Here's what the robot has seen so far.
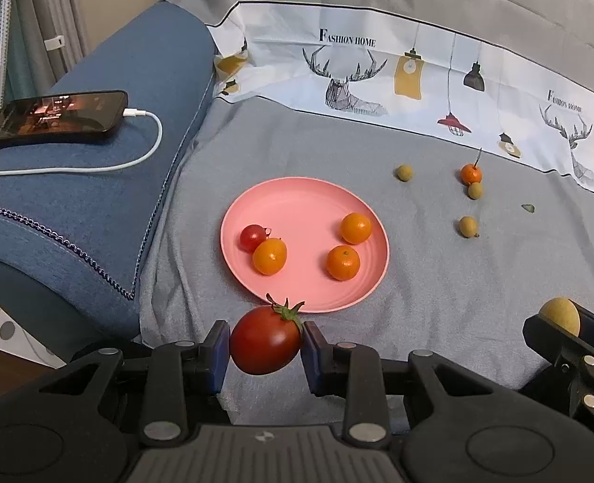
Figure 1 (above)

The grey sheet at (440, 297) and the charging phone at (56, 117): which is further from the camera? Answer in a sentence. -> In this photo, of the grey sheet at (440, 297) and the charging phone at (56, 117), the more distant one is the grey sheet.
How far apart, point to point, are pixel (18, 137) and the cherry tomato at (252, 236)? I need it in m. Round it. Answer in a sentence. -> The distance of pixel (18, 137) from the cherry tomato at (252, 236) is about 0.28 meters.
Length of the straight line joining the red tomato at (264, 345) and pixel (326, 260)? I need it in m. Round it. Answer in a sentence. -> The distance from the red tomato at (264, 345) to pixel (326, 260) is 0.26 meters.
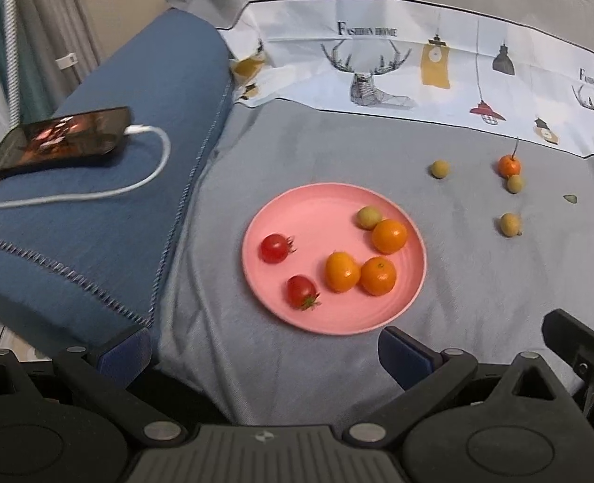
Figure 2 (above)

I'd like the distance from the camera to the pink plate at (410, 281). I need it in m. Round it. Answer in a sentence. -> Relative to the camera, the pink plate at (410, 281) sits at a depth of 0.36 meters.
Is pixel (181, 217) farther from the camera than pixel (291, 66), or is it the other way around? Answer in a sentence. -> Ranking pixel (181, 217) and pixel (291, 66) by depth, the farther comes out as pixel (291, 66).
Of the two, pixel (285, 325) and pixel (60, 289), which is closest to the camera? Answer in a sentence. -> Looking at pixel (285, 325) and pixel (60, 289), what sits nearer the lens is pixel (60, 289).
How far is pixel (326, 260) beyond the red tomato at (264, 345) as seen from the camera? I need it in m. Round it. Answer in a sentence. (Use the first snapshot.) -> Along the optical axis, pixel (326, 260) is offset behind the red tomato at (264, 345) by 0.26 meters.
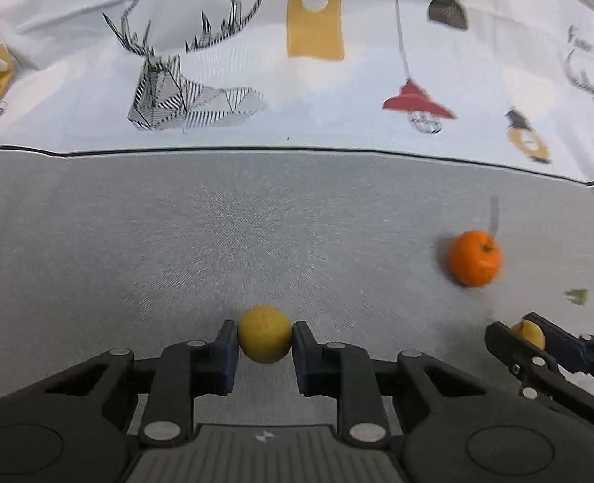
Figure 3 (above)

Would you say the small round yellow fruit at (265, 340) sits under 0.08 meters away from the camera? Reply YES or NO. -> NO
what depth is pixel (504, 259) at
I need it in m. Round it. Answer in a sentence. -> Pixel (504, 259) has a depth from the camera of 0.24 meters.
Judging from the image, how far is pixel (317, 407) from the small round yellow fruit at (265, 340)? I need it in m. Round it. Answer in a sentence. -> The 3D distance between pixel (317, 407) and the small round yellow fruit at (265, 340) comes to 0.08 meters.
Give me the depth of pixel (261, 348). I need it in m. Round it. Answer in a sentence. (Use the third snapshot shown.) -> As far as I can tell, pixel (261, 348) is 0.13 meters from the camera.
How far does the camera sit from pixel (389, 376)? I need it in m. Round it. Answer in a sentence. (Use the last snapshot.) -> The depth of pixel (389, 376) is 0.10 meters.
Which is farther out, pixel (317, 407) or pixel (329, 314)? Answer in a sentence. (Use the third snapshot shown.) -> For pixel (317, 407) versus pixel (329, 314), the deeper object is pixel (329, 314).
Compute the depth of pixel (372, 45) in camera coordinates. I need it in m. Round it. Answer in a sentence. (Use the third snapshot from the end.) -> The camera is separated from pixel (372, 45) by 0.64 meters.
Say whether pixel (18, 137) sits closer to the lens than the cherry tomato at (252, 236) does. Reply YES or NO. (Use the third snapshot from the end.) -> YES
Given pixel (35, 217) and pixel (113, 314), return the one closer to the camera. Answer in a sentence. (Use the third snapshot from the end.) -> Of pixel (35, 217) and pixel (113, 314), nearest the camera position is pixel (35, 217).
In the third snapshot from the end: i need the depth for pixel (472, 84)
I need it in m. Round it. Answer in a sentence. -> Seen from the camera, pixel (472, 84) lies at a depth of 0.68 meters.
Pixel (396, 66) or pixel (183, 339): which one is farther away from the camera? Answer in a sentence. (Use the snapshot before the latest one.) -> Of the pair pixel (396, 66) and pixel (183, 339), the one farther out is pixel (396, 66).
